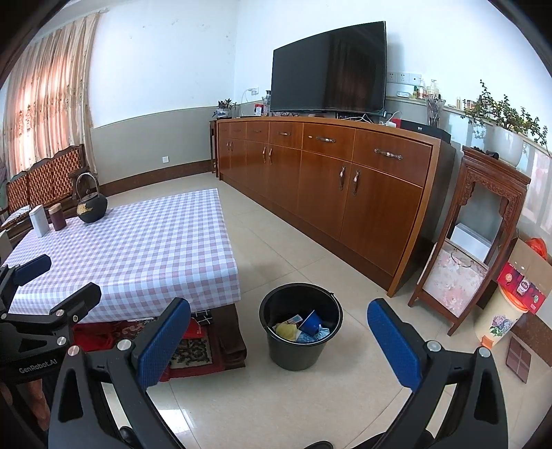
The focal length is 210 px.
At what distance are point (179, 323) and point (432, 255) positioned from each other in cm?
95.6

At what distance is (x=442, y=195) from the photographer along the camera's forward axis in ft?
2.678

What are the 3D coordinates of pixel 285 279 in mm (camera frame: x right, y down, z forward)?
(35, 210, 1056)

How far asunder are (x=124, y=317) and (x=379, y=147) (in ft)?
3.513

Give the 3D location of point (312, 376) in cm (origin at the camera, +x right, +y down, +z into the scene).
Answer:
(11.9, 47.8, 61.8)

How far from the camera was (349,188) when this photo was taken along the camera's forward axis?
1006mm

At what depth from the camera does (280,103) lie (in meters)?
1.625

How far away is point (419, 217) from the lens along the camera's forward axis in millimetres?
726

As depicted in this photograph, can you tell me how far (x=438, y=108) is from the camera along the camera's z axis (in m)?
0.680

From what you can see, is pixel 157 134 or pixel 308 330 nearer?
pixel 308 330

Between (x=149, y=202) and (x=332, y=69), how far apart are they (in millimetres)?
1385

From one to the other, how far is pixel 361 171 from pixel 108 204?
263.3 centimetres

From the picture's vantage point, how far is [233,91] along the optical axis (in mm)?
2478

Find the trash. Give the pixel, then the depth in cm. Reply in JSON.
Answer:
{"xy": [300, 328], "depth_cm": 66.2}

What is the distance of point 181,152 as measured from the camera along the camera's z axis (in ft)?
8.392

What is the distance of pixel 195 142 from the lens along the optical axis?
259.0 centimetres

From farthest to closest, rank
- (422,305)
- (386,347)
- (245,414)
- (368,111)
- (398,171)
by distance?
1. (368,111)
2. (422,305)
3. (398,171)
4. (245,414)
5. (386,347)

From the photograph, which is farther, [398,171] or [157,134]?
[157,134]
